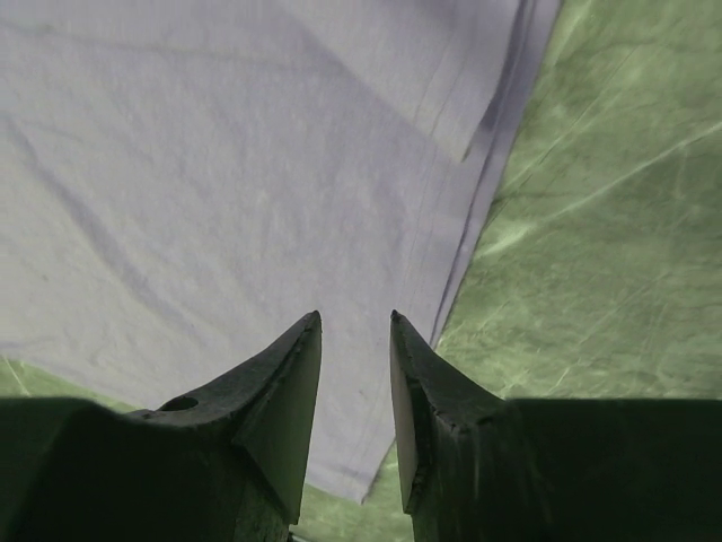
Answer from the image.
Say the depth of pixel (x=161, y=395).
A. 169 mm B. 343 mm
B
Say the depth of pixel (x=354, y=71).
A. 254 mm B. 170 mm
B
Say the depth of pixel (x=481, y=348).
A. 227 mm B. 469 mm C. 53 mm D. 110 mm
A
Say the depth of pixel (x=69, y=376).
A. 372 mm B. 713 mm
A
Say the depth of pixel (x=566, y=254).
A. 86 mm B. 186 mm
B
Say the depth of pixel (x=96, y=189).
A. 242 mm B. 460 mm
A
